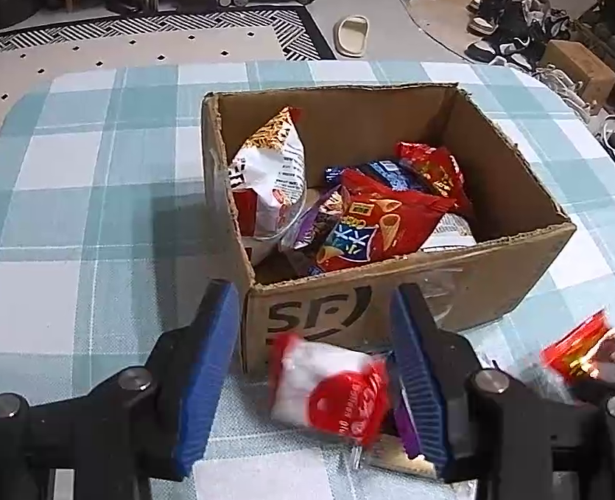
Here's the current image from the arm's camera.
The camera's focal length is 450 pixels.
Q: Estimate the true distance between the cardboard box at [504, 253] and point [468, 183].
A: 12.3 centimeters
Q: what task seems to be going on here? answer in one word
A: packing
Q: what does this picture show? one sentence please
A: a two-fingered gripper is over a checkered tablecloth, with a red and white packet between its fingers and an open cardboard box of snack bags just beyond.
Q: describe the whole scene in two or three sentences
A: an open cardboard box marked sf sits on a table with a light blue and white checkered cloth, holding several colorful snack packets. a gripper with blue-lined fingers is in the foreground around a red and white packet, with more packets lying nearby. behind the table there's a patterned rug, a pale slipper and a bunch of shoes on the floor.
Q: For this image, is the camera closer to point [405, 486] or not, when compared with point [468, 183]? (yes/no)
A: Yes
